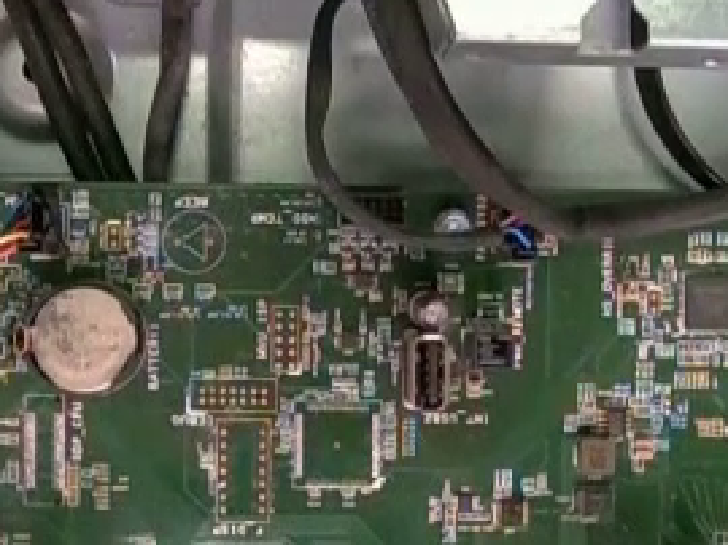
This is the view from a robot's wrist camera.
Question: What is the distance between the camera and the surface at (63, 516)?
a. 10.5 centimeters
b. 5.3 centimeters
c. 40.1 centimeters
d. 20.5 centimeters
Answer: d.

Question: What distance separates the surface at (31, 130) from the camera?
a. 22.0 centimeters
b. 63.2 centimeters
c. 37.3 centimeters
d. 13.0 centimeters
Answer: a.

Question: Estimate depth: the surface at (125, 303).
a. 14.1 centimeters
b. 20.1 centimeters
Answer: b.

